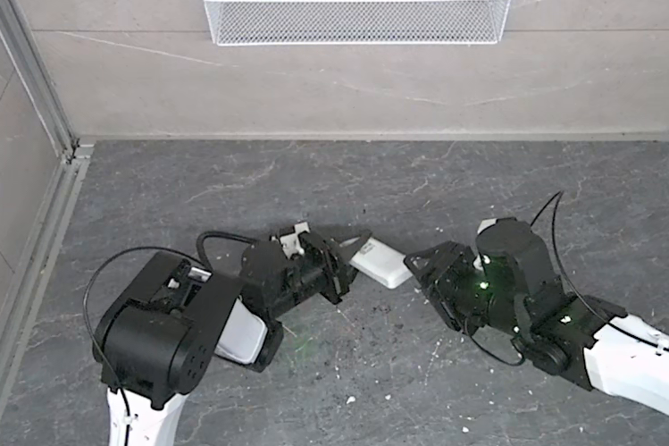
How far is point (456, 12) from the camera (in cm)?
99.9
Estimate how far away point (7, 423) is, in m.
0.89
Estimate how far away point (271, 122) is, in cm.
124.5
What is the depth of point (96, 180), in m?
1.18
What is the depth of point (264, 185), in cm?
116.6
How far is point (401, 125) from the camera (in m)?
1.25
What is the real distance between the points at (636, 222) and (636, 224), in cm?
0.6
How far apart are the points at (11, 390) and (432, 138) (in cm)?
80.7
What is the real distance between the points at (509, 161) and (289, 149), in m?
0.41
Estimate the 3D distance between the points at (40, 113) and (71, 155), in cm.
10.3
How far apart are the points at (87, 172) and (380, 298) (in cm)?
59.2
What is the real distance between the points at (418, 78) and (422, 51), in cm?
5.7
